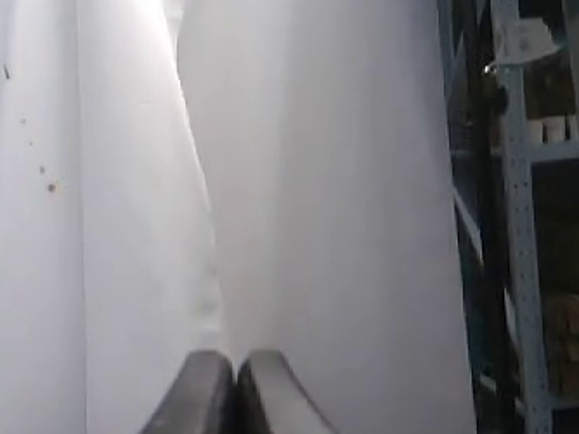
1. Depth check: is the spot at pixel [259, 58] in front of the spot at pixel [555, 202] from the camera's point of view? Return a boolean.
true
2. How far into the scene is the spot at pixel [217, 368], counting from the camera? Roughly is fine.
11 centimetres
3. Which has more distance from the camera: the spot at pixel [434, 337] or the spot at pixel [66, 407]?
the spot at pixel [434, 337]
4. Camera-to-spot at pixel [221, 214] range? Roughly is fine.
91 centimetres
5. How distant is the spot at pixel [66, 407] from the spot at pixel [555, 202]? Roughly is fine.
279 centimetres
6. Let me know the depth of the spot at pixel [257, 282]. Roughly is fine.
91 centimetres
